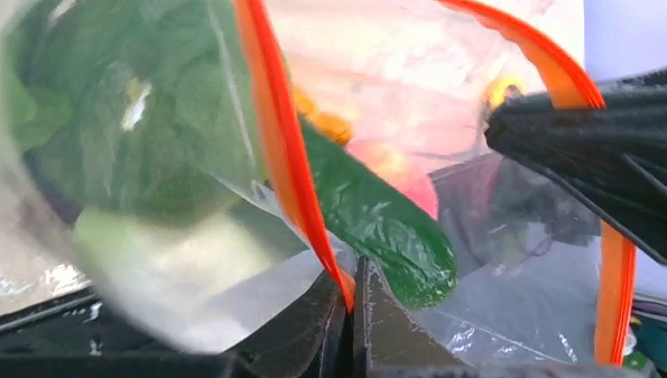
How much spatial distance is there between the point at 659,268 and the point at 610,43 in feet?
1.227

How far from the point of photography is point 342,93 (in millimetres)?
453

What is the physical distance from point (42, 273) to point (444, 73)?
41.0cm

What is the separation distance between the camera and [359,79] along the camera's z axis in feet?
1.515

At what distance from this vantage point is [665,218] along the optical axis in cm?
14.4

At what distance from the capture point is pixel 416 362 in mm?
71

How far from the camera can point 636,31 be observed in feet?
2.240

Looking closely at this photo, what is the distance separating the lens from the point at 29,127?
0.971ft

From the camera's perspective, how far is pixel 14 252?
0.317 m

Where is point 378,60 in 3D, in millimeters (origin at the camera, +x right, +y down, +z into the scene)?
(45, -127, 472)

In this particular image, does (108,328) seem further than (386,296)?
Yes

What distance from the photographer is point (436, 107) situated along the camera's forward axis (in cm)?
52.4

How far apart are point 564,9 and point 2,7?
0.654 meters

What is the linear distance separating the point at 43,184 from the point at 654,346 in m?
0.947

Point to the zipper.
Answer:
(270, 122)

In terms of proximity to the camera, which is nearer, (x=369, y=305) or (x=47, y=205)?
(x=369, y=305)

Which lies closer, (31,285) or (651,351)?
(31,285)

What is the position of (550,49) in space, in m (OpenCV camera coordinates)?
(0.062, -0.040, 0.131)
